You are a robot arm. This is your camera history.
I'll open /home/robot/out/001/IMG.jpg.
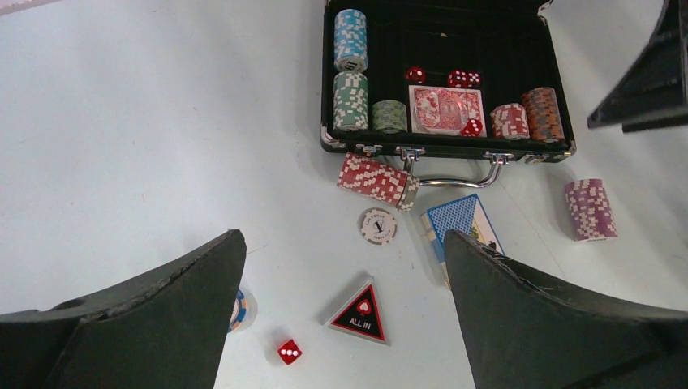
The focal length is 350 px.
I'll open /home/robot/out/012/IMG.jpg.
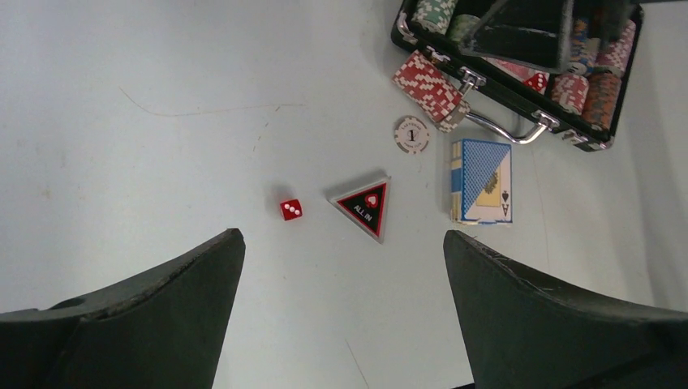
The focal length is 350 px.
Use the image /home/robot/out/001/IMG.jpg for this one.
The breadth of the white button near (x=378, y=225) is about 0.039 meters.
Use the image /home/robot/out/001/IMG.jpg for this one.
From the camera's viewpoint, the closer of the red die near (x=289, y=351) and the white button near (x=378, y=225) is the red die.
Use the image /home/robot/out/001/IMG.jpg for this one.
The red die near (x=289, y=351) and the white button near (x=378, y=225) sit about 0.155 meters from each other.
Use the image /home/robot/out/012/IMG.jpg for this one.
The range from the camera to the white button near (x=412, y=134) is 0.379 meters.
